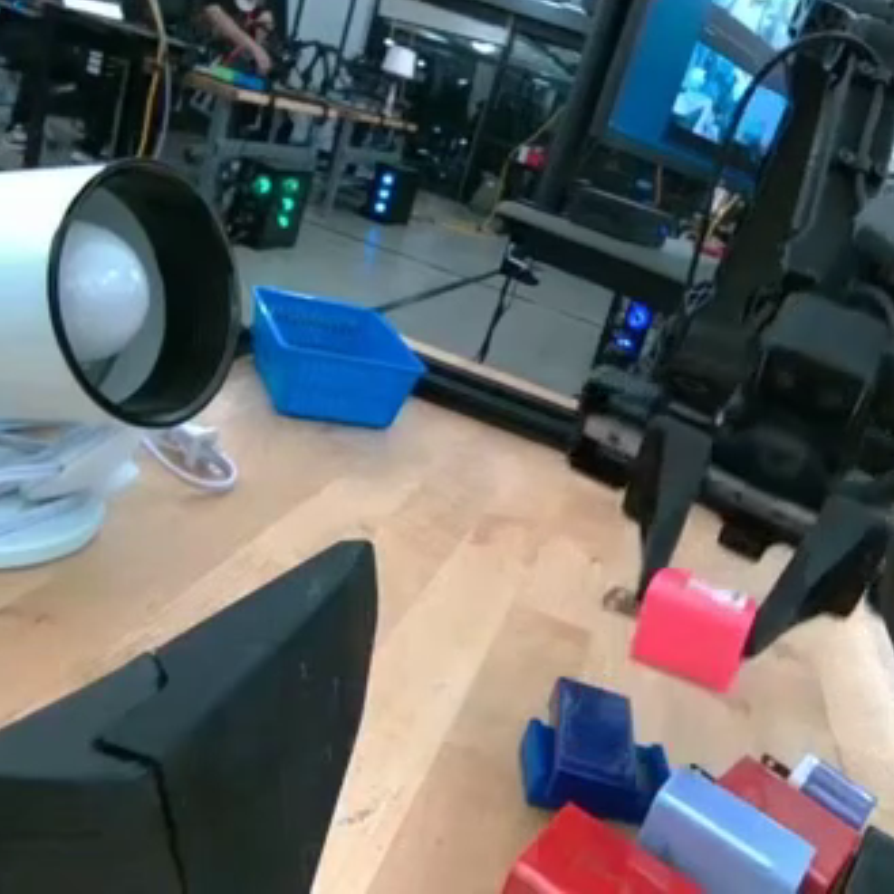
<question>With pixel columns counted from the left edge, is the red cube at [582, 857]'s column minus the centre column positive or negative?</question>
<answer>Positive</answer>
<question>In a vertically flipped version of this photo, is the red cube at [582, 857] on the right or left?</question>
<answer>Right</answer>
